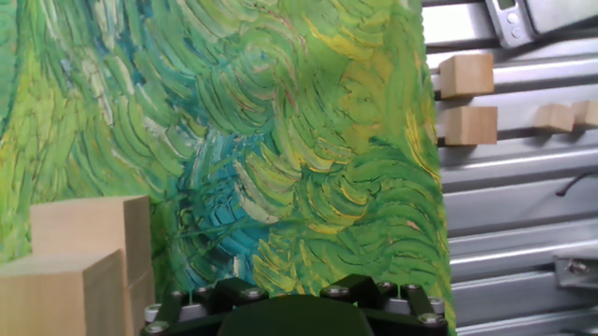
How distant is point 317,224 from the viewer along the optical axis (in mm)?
350

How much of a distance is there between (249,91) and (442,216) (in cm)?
19.3

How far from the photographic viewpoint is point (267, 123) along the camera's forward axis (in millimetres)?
346

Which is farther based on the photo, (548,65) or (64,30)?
(548,65)

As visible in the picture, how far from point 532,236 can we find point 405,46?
19.7cm

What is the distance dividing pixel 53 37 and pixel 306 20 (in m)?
0.20

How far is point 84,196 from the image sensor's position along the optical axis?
33.6 cm

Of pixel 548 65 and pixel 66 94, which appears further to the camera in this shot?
pixel 548 65

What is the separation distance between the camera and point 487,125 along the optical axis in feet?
1.09

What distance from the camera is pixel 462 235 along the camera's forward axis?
0.36 metres

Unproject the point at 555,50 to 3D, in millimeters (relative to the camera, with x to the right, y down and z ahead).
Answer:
(220, -98, 367)

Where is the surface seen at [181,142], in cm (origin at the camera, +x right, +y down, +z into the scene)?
(-9.7, -1.8, 34.1)

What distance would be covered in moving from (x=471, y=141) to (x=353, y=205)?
0.11 m

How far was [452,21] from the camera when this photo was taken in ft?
1.18

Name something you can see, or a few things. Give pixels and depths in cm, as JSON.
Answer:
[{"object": "green painted cloth", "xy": [279, 140], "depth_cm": 34.7}, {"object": "slatted metal table", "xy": [505, 244], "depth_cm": 36.6}]

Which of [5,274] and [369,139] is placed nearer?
[5,274]

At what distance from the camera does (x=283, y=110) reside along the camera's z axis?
13.66 inches

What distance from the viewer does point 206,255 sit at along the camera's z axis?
13.53 inches
